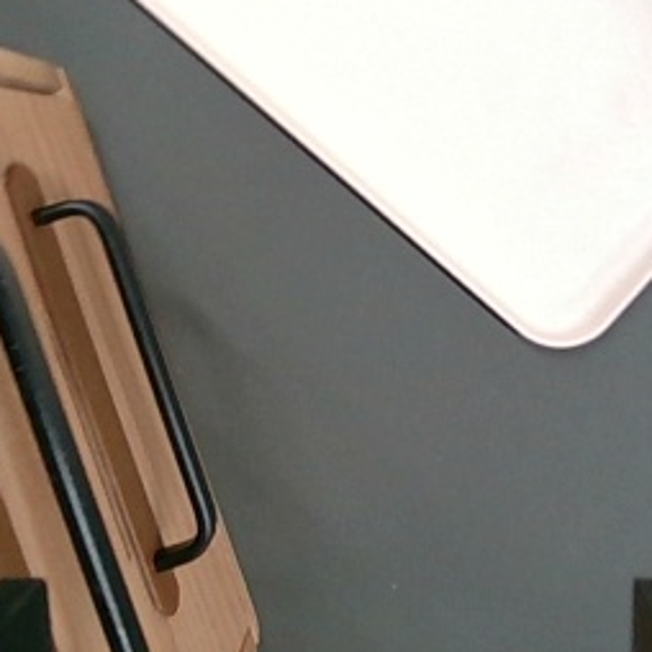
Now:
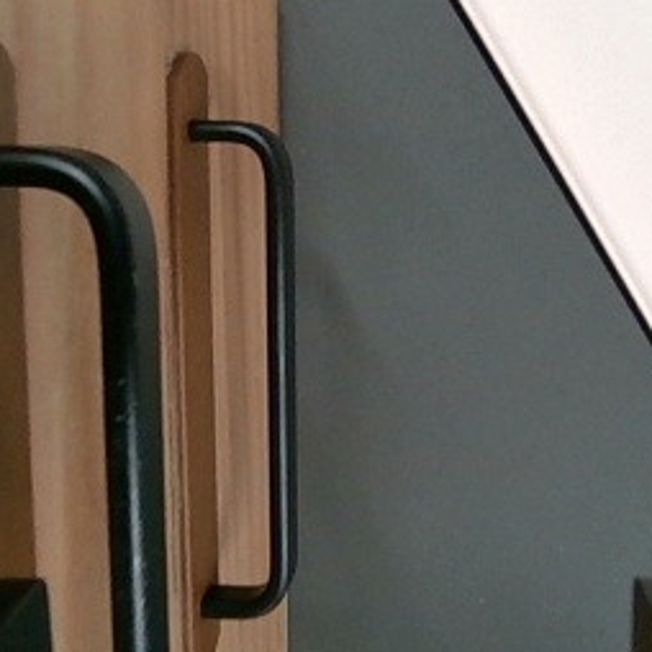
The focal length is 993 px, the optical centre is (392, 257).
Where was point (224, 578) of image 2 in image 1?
[167, 542]
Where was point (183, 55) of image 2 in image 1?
[12, 166]
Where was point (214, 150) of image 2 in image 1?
[58, 228]
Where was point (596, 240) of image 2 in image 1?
[380, 212]
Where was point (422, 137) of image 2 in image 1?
[224, 179]
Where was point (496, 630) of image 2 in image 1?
[413, 541]
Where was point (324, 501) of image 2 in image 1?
[245, 488]
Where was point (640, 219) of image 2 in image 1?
[407, 186]
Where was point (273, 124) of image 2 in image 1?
[103, 201]
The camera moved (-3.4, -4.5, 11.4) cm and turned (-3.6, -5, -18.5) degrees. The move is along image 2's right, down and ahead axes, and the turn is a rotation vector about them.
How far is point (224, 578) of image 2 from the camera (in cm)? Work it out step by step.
In image 1: (167, 542)
Lens distortion: small
Without the rotation = (167, 542) rotated by (3.6, 5, 18.5) degrees = (192, 403)
Parallax in y = 403 − 578 = -175 px
Pixels from centre = 403 − 257 = 146 px
Depth = (focal length × move down − pixels from centre × move ahead) / parallax = (993 × (-4.5) − 146 × 11.4) / (-175) = (-4468.5 − 1664.4) / (-175) = -6132.9 / (-175) = 35.0 cm
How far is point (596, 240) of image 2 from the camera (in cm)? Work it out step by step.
In image 1: (380, 212)
Lens distortion: small
Without the rotation = (380, 212) rotated by (3.6, 5, 18.5) degrees = (491, 162)
Parallax in x = 491 − 596 = -105 px
Pixels from centre = 491 − 392 = 99 px
Depth = (focal length × move right − pixels from centre × move ahead) / parallax = (993 × (-3.4) − 99 × 11.4) / (-105) = (-3376.2 − 1128.6) / (-105) = -4504.8 / (-105) = 42.9 cm
